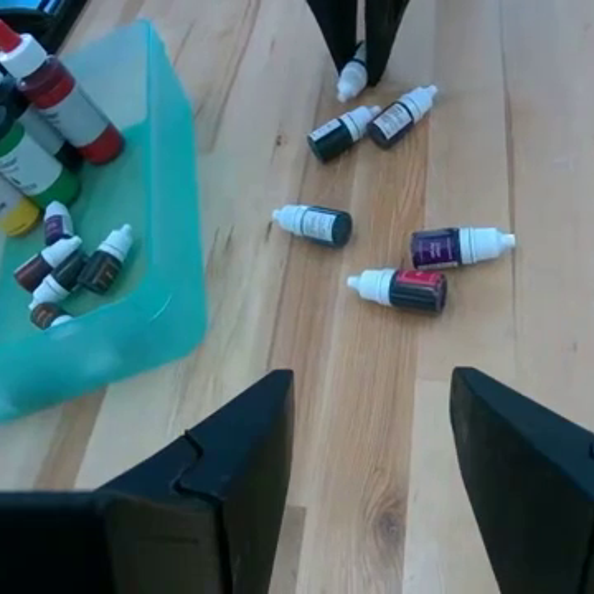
- Tapping the red-labelled dropper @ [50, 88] on its right side as the camera sees it: will that move the red-labelled dropper away from the white-tipped bottle @ [353, 71]?
- yes
- Is a left pan the correct fix for the red-labelled dropper being off-centre?
- yes
